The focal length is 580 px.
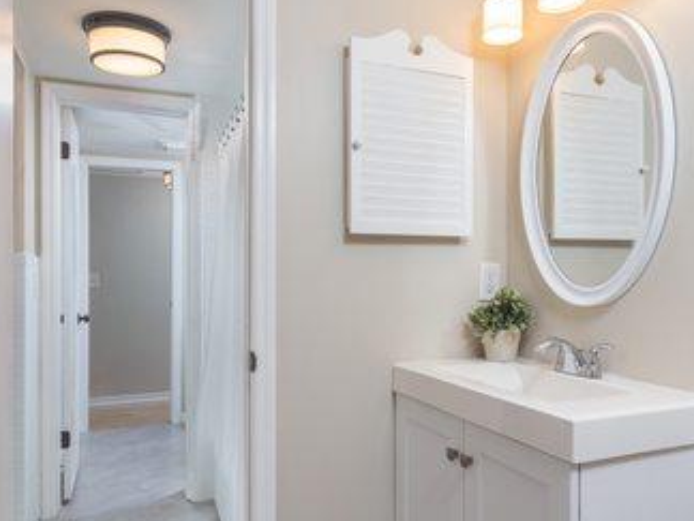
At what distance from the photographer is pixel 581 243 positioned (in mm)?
1642

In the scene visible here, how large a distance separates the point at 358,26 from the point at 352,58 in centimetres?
13

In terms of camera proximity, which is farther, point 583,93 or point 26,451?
point 26,451

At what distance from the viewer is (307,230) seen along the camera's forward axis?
174 centimetres

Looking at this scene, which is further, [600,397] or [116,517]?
[116,517]

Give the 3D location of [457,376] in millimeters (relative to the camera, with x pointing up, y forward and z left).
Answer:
(-322, 1565, -310)

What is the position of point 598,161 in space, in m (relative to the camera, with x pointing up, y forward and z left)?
(0.28, 1.59, -0.72)

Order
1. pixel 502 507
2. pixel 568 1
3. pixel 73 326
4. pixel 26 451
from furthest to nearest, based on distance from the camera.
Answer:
pixel 73 326, pixel 26 451, pixel 568 1, pixel 502 507

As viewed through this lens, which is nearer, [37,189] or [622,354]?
[622,354]

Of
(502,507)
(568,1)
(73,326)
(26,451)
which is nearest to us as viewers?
(502,507)

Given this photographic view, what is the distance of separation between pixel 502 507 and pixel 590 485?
27 centimetres

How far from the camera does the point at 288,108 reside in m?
1.73

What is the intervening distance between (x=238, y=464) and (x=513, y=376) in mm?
972

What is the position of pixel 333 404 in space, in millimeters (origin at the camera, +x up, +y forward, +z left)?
(-437, 1744, 36)

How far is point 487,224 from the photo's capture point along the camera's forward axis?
1.94 m

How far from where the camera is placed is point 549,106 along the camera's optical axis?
1754mm

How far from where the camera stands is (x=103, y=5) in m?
2.21

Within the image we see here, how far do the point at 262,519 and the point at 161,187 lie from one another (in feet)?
14.1

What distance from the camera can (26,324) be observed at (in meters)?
2.56

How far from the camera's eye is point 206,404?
9.56 ft

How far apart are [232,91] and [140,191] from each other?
274cm

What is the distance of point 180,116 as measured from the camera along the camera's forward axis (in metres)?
3.33

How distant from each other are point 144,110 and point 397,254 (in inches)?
78.1
